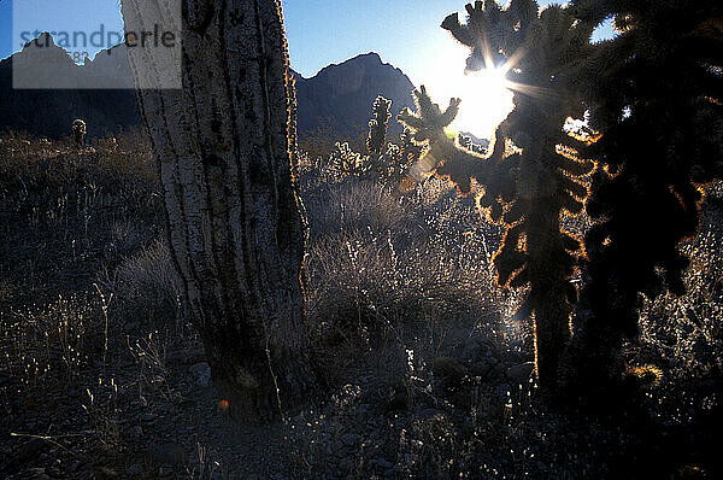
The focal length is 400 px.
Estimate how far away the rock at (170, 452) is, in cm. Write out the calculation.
Edges: (148, 453), (187, 453)
Actual size: about 21.0 cm
Apparent size = 187 - 148 = 39 px
Depth = focal length * actual size / apparent size = 400 * 21.0 / 39 = 215.4 cm
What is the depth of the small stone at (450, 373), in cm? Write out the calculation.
Edges: (432, 371), (465, 371)
Actual size: about 22.1 cm
Apparent size = 465 - 432 = 33 px
Depth = focal length * actual size / apparent size = 400 * 22.1 / 33 = 267.9 cm
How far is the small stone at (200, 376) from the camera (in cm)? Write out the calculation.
Edges: (200, 362), (200, 386)
Actual size: about 17.7 cm
Apparent size = 386 - 362 = 24 px
Depth = focal length * actual size / apparent size = 400 * 17.7 / 24 = 295.0 cm
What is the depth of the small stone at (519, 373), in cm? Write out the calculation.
Edges: (506, 372), (535, 372)
Actual size: about 19.4 cm
Apparent size = 535 - 506 = 29 px
Depth = focal length * actual size / apparent size = 400 * 19.4 / 29 = 267.6 cm
